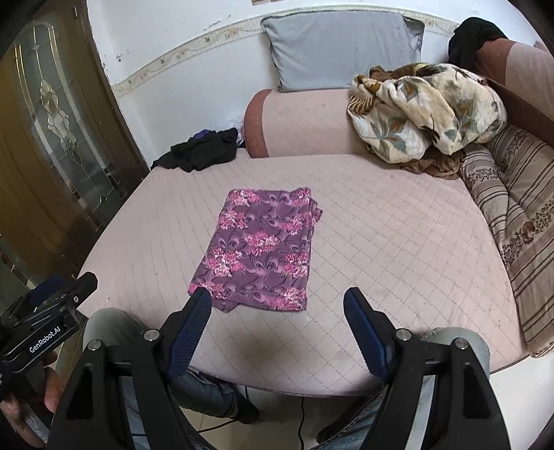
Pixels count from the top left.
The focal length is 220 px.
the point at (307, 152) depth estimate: 736 mm
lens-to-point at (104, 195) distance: 1168 mm
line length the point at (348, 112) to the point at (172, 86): 954 mm
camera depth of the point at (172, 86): 932 mm
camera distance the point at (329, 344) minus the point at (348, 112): -326 mm
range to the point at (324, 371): 277 mm
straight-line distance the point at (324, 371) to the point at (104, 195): 1616 mm
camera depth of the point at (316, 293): 375 mm
